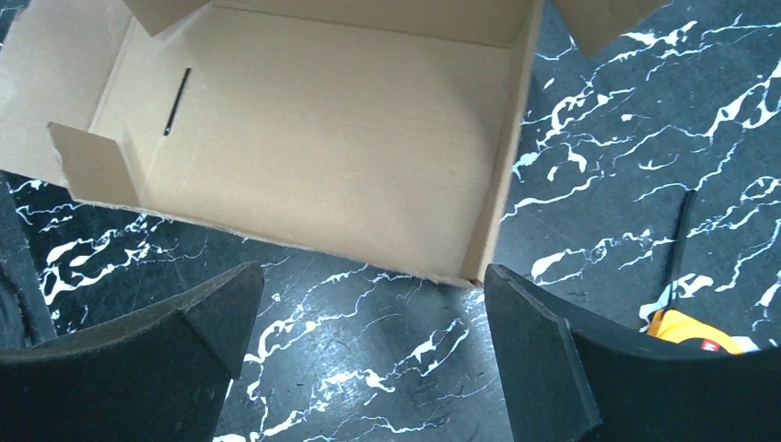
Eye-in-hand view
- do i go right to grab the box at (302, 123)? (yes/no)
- No
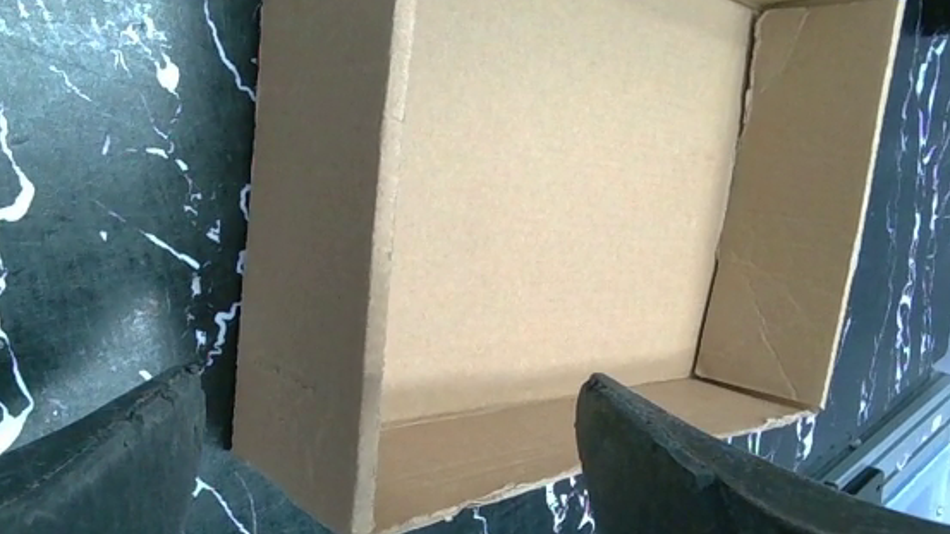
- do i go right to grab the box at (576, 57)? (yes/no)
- Yes
